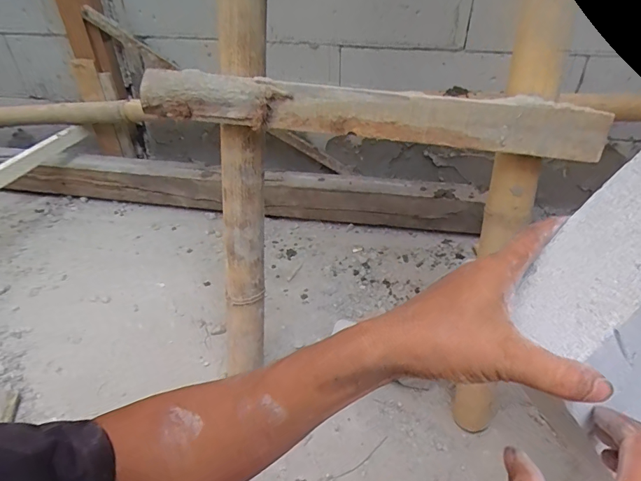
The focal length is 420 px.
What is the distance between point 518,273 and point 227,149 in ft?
1.46

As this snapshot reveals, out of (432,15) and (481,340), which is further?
(432,15)

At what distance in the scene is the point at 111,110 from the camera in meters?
1.25

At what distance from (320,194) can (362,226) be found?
16.4 cm

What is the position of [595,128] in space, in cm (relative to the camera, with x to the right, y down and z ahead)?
(32.7, -13.2, 49.6)

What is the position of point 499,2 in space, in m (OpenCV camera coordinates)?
(0.429, -0.572, 1.003)

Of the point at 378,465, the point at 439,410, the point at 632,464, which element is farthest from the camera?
the point at 439,410

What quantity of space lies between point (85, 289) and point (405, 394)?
768 mm

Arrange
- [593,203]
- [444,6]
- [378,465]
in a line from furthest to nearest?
[444,6] > [378,465] > [593,203]

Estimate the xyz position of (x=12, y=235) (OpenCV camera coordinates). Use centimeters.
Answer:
(-90.4, -1.3, 122.9)

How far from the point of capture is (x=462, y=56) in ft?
3.57

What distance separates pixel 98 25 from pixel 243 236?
93.4cm

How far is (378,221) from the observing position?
1.20m

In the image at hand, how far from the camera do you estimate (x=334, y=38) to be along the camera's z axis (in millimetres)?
1123

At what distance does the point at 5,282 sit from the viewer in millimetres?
1050

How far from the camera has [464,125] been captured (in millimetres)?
506

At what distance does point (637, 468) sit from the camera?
0.22 meters

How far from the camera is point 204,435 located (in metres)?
0.28

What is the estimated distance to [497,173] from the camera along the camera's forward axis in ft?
1.88

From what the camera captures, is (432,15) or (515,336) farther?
(432,15)

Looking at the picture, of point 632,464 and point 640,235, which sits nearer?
point 632,464

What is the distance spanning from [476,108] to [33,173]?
1320 mm

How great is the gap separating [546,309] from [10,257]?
4.325 ft
